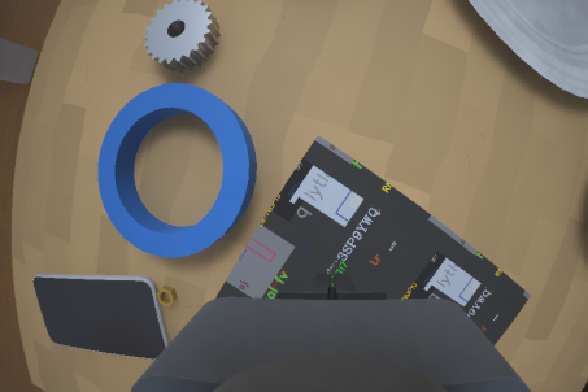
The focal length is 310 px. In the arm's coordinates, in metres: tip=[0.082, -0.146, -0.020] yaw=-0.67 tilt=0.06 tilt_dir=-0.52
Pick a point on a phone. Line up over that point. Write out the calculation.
Phone: at (103, 313)
Going straight down, the gripper lands at: (330, 271)
Error right in the image ≈ -0.180 m
Error up in the image ≈ -0.045 m
Image right, in the arm's axes = (cos(yaw), sin(yaw)) = (cos(-0.67), sin(-0.67)) = (0.784, -0.621)
Image up, in the arm's axes = (-sin(yaw), cos(yaw)) = (0.621, 0.784)
Move = error right × image right + error up × image up = -0.180 × (0.784, -0.621) + (-0.045) × (0.621, 0.784) = (-0.169, 0.076) m
Target = tip + move = (0.082, -0.146) + (-0.169, 0.076) = (-0.087, -0.070) m
Length of the move = √((-0.169)² + 0.076²) = 0.185 m
Lined up before moving (within 0.02 m)? 0.185 ≥ 0.02, so no
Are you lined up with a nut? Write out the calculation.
Nut: at (164, 299)
Going straight down, the gripper lands at: (330, 271)
Error right in the image ≈ -0.119 m
Error up in the image ≈ -0.030 m
Image right, in the arm's axes = (cos(yaw), sin(yaw)) = (cos(-0.67), sin(-0.67)) = (0.784, -0.621)
Image up, in the arm's axes = (-sin(yaw), cos(yaw)) = (0.621, 0.784)
Move = error right × image right + error up × image up = -0.119 × (0.784, -0.621) + (-0.030) × (0.621, 0.784) = (-0.112, 0.050) m
Target = tip + move = (0.082, -0.146) + (-0.112, 0.050) = (-0.030, -0.096) m
Length of the move = √((-0.112)² + 0.050²) = 0.123 m
Lined up (within 0.02 m)? 0.123 ≥ 0.02, so no
